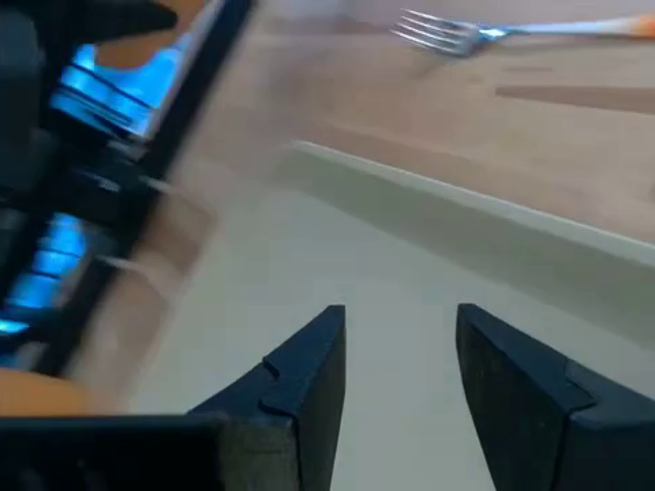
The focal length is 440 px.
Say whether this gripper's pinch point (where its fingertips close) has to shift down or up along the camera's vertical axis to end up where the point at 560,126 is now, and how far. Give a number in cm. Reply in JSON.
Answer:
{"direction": "up", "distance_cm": 8.6}

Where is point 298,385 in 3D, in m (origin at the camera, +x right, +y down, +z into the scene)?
(-0.004, 0.021, 0.066)

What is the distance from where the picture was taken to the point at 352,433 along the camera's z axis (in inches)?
10.19

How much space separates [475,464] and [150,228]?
486 mm

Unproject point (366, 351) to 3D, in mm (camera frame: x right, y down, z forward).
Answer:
(24, 65, 273)

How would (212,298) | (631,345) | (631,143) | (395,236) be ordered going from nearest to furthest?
(631,345) → (631,143) → (395,236) → (212,298)

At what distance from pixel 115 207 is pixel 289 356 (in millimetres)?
534

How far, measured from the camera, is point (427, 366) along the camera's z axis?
0.24 m

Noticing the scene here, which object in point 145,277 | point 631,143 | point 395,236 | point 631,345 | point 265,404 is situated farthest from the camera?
point 145,277

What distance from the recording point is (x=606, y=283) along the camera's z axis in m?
0.19

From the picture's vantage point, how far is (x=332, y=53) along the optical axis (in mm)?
426

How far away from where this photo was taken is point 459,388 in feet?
0.73

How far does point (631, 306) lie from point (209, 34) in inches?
24.09

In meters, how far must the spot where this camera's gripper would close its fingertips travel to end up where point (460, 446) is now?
0.14

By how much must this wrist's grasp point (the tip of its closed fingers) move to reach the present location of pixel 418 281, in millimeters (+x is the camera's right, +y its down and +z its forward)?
(36, 3, 160)

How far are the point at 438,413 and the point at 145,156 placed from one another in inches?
20.34

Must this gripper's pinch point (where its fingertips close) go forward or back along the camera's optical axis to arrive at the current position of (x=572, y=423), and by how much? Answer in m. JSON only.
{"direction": "back", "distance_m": 0.052}

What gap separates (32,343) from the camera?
56.6 centimetres

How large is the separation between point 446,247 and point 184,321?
0.28 metres

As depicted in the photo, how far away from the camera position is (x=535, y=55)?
265mm

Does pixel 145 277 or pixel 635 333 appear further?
pixel 145 277

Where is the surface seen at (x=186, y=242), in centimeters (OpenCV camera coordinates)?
(-15.2, -0.4, 49.6)

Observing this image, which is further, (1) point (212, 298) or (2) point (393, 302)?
(1) point (212, 298)

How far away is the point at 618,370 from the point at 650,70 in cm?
15.3

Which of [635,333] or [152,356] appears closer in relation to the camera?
[635,333]

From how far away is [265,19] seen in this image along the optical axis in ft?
1.82

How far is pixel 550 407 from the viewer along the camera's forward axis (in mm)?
61
